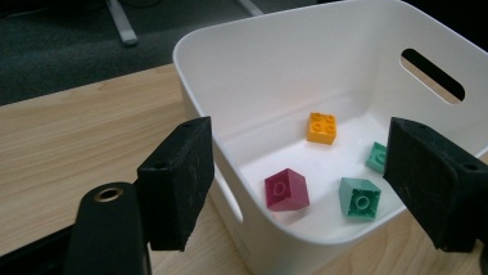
### A hand reaching in from which edge of the photo is less likely to knock the orange brick at (322,126), left or right?
left

### If your eyes travel up the frame, which of the orange brick at (322,126) or the dark red brick at (287,190) is the final one they meet?
the orange brick

